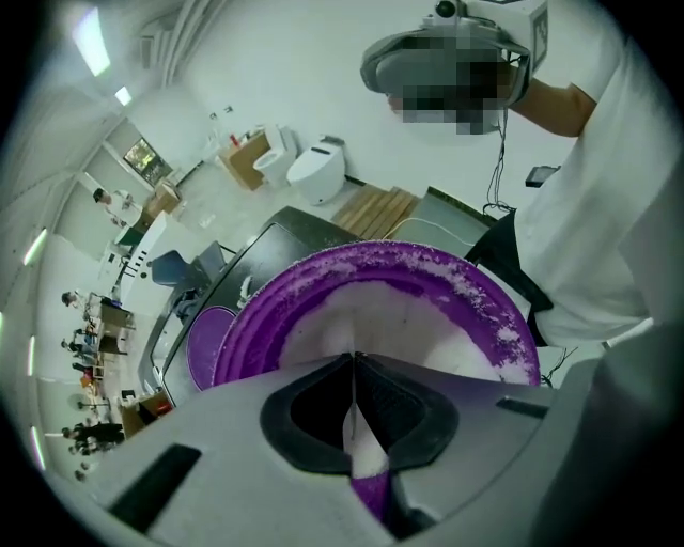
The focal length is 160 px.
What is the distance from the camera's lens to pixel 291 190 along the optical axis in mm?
1966

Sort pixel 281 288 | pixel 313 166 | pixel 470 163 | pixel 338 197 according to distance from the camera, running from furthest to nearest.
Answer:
pixel 338 197, pixel 313 166, pixel 470 163, pixel 281 288

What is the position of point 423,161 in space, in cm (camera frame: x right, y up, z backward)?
(64.0, 94.4, -112.6)

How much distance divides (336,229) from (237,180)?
2.743 metres

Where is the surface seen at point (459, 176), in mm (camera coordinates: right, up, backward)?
(890, 777, -1025)

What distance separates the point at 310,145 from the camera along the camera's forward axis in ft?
5.574

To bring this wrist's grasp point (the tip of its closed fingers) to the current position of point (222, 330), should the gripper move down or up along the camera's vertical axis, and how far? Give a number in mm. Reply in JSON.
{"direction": "down", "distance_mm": 45}

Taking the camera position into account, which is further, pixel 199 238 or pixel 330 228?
pixel 199 238

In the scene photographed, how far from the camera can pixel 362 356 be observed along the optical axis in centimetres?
10.2

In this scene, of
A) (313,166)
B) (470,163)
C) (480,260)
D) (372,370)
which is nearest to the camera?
(372,370)

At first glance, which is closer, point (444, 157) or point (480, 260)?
point (480, 260)

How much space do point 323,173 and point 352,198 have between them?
399mm

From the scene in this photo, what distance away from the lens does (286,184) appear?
2026 millimetres

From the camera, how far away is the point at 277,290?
128 millimetres

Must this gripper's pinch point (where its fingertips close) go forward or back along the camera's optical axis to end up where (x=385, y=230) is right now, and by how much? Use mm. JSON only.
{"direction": "forward", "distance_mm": 1259}

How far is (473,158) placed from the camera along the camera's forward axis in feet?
2.727

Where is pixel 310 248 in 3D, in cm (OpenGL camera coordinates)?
(-6.6, 4.5, -28.0)

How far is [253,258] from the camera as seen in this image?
290 mm

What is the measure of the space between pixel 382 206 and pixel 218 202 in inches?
105.78

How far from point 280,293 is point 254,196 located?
2.607 meters

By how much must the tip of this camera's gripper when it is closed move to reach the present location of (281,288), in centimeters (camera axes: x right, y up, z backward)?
(-6.3, 4.1, -1.9)

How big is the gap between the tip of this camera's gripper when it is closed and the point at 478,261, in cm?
33.8

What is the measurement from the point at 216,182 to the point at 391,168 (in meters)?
3.367

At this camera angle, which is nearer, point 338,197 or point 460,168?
point 460,168

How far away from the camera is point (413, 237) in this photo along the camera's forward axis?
114.8cm

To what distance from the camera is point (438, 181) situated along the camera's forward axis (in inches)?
46.45
